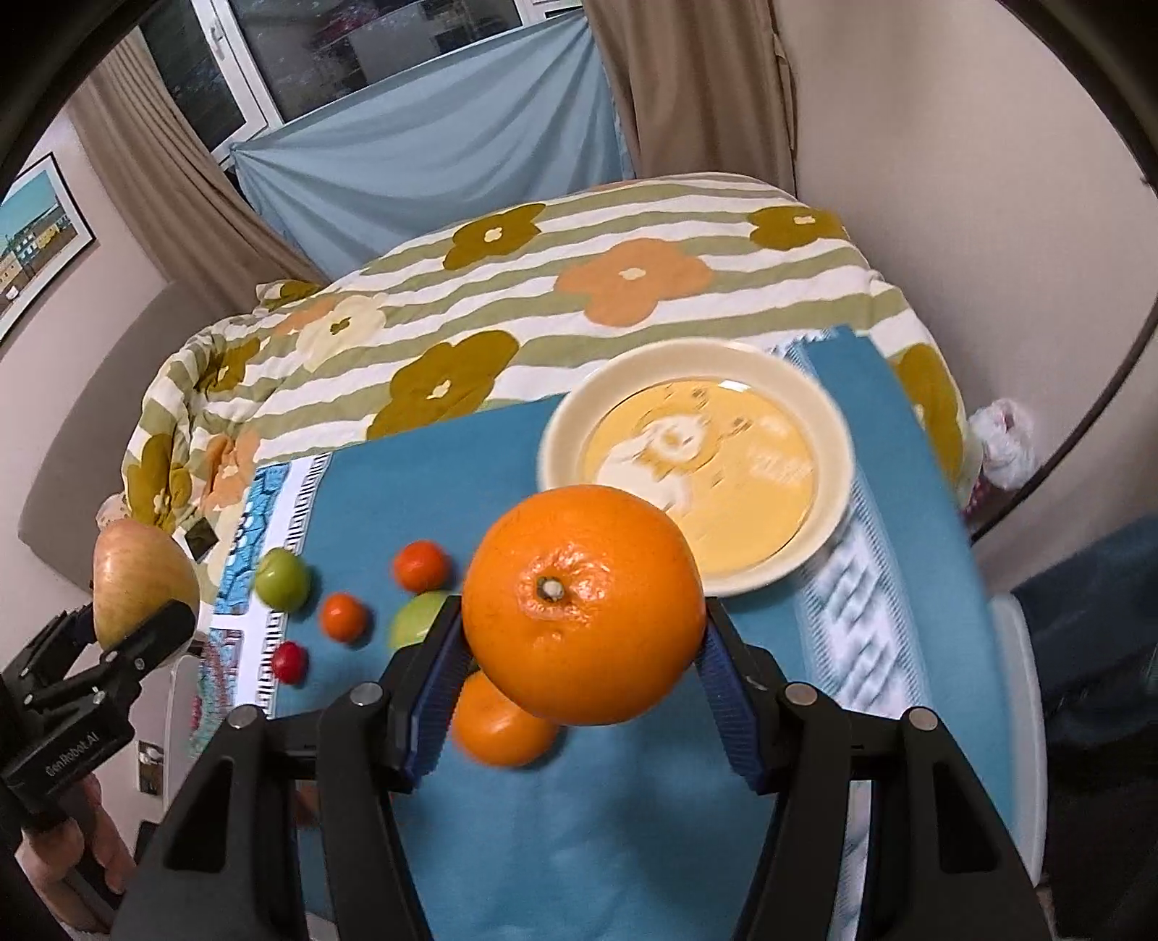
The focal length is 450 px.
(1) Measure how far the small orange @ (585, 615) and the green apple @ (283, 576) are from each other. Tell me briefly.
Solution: About 30.6 cm.
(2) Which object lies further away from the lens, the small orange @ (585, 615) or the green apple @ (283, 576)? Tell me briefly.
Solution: That's the green apple.
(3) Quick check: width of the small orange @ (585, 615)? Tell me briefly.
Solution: roughly 5.6 cm
